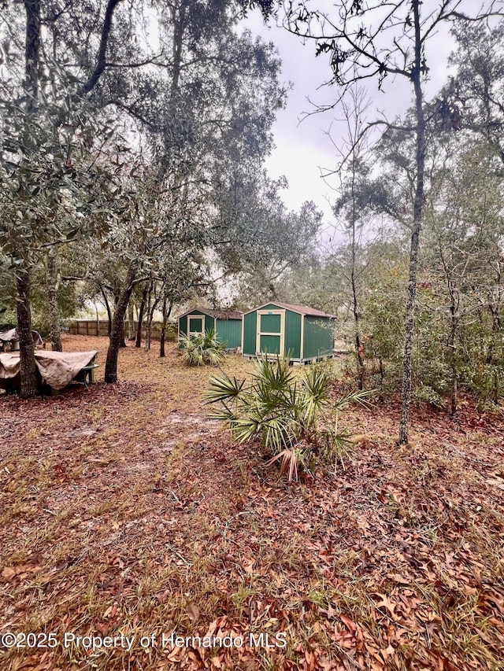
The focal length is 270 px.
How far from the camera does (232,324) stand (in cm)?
1397

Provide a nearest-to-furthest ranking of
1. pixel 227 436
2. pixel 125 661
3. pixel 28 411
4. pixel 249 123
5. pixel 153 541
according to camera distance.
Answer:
pixel 125 661
pixel 153 541
pixel 227 436
pixel 28 411
pixel 249 123

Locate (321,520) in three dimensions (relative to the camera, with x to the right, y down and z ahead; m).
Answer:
(0.60, 1.60, 2.32)

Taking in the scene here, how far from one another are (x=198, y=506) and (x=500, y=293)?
16.5 feet

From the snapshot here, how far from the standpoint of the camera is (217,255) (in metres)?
8.98

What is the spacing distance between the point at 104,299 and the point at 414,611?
16789mm

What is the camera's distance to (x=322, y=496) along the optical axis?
2.59 meters

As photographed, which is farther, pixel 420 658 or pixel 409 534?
pixel 409 534

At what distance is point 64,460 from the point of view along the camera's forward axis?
126 inches

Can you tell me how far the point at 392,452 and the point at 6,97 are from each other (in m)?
5.39

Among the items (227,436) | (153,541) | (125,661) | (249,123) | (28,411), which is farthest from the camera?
(249,123)

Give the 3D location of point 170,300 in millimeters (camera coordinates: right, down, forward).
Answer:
(-3459, -1504, 11375)

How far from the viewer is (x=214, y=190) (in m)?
6.38

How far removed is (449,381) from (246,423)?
4091 mm

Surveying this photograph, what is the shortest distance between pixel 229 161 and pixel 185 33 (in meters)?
2.10

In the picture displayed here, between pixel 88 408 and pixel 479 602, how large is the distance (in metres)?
5.63

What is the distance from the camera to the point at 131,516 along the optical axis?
91.7 inches

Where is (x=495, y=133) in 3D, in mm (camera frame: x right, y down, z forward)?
(5526, -4589, 6078)

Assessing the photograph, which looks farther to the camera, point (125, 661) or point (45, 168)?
point (45, 168)

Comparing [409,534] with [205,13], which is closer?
[409,534]

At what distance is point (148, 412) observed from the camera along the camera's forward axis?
498 centimetres

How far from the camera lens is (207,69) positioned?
203 inches

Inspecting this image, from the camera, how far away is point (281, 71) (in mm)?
5555
